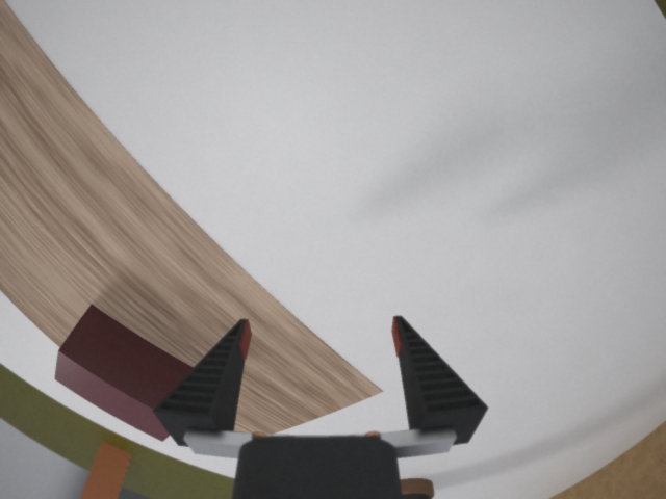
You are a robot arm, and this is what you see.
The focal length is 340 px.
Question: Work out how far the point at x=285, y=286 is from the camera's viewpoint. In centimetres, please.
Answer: Approximately 20 cm

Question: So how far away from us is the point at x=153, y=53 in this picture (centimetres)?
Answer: Approximately 13 cm

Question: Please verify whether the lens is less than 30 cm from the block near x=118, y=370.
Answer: Yep

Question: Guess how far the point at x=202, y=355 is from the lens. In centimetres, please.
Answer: Approximately 23 cm

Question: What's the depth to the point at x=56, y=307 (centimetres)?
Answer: Approximately 21 cm

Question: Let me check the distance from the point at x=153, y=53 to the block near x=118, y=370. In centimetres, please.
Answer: Approximately 20 cm

